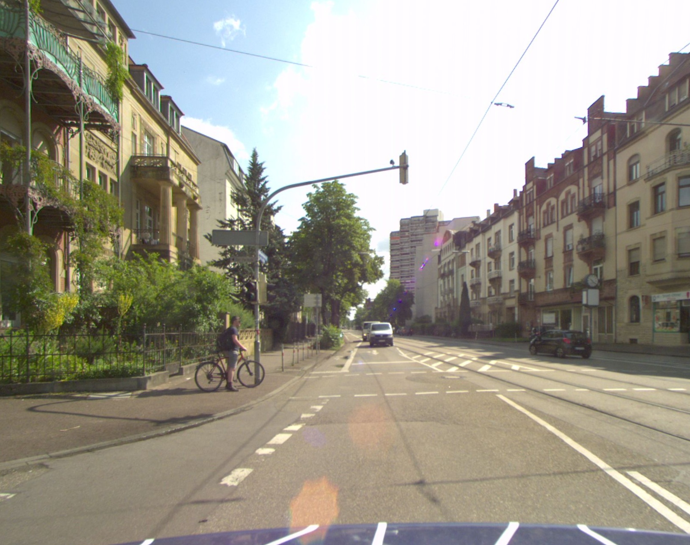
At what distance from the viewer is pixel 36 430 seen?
6.53 metres

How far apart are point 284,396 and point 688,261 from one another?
84.1 feet

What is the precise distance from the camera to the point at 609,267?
29602 millimetres

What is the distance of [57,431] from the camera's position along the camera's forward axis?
650 centimetres

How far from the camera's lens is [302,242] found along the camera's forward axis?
95.4 ft

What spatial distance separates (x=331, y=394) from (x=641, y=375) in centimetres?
962

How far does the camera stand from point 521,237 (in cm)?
4367

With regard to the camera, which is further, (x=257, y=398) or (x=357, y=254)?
(x=357, y=254)

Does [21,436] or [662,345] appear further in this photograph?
[662,345]

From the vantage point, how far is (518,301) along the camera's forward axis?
142 feet

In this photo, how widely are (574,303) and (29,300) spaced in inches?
1463

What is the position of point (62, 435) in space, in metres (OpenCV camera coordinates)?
(-4.37, 2.58, 6.27)

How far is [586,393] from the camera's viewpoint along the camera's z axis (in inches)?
327

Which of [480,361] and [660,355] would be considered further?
[660,355]

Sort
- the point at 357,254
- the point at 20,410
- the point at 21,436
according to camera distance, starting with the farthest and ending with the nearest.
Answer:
1. the point at 357,254
2. the point at 20,410
3. the point at 21,436

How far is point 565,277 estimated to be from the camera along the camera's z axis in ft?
117

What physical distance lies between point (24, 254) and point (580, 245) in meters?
37.3

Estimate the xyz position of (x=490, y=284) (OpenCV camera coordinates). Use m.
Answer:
(21.46, 1.79, 55.14)

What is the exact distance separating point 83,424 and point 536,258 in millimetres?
43487

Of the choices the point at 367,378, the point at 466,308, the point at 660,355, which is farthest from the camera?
the point at 466,308

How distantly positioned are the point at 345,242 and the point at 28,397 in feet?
71.0

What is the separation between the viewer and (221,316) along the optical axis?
1576cm

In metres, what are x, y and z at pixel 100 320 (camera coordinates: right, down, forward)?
(-8.17, 1.74, 14.05)
